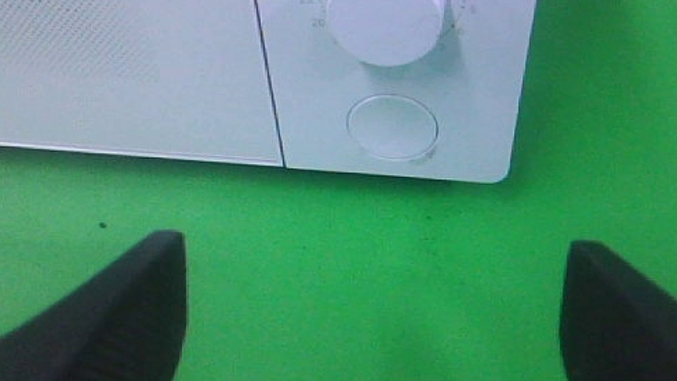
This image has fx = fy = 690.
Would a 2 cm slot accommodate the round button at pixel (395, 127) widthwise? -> no
